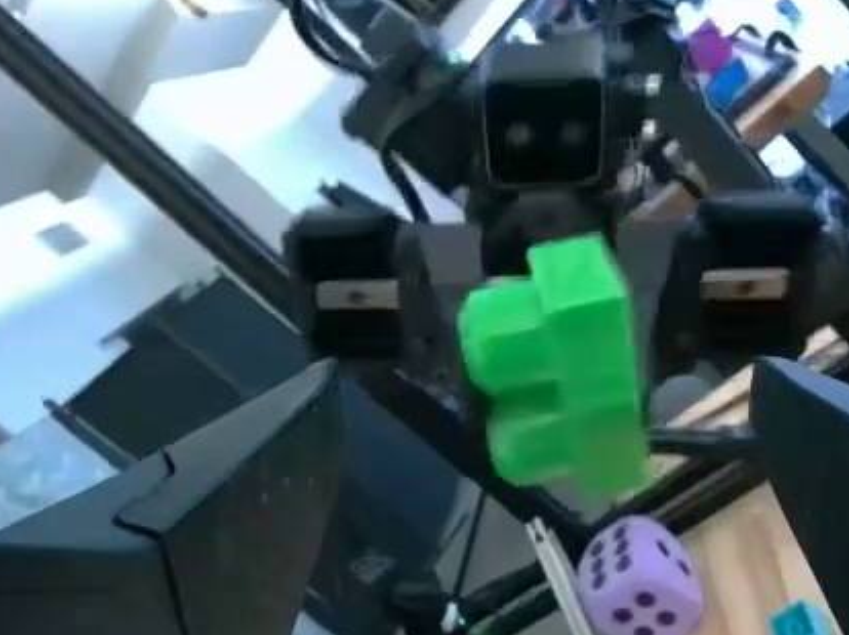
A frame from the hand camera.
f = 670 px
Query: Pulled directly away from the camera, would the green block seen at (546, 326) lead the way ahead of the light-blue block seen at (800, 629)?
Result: No
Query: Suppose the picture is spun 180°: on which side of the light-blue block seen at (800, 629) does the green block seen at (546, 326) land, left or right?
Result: Right
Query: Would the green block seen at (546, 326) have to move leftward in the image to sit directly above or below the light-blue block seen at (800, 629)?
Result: No
